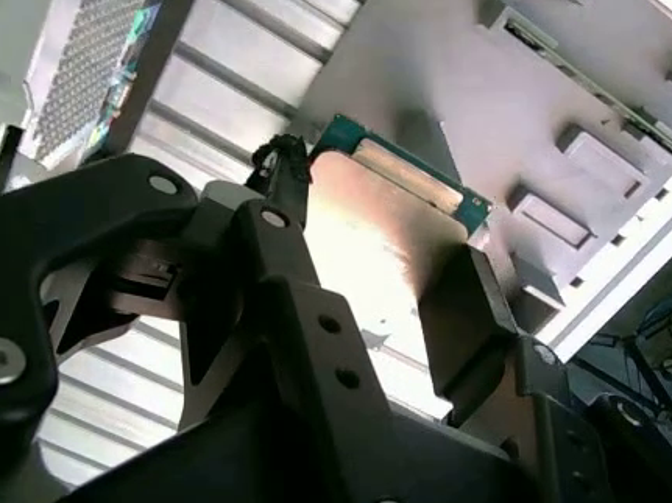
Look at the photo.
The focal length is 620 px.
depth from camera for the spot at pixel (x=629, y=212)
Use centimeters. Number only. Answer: 40.0
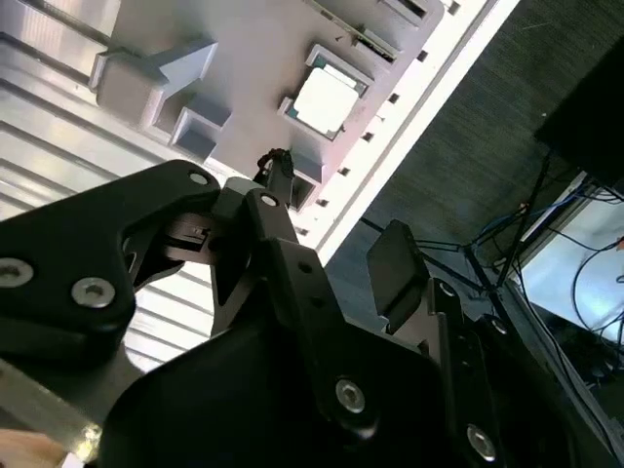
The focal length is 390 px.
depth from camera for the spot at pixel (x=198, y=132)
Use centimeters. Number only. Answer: 27.9
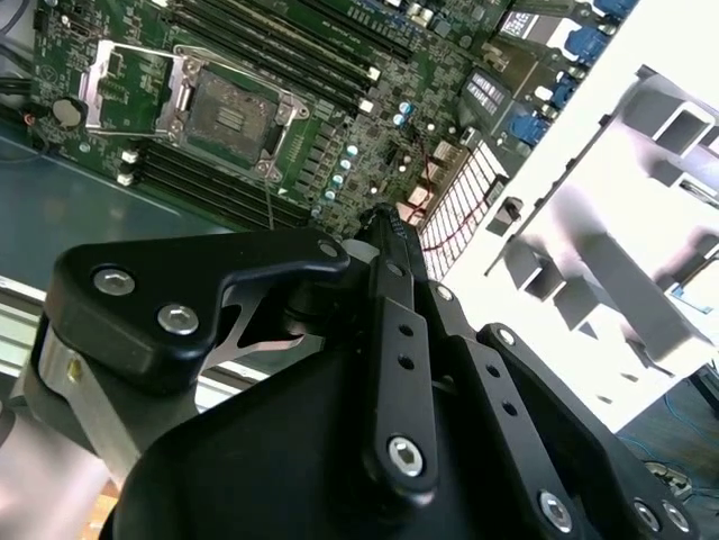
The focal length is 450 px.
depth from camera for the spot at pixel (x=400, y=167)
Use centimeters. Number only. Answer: 33.7
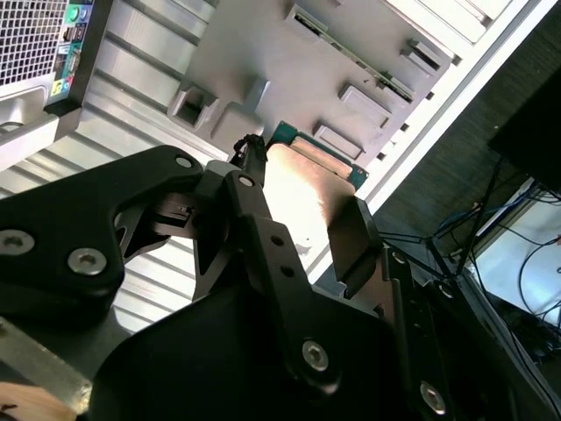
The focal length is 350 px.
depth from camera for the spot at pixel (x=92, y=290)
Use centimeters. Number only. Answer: 6.2
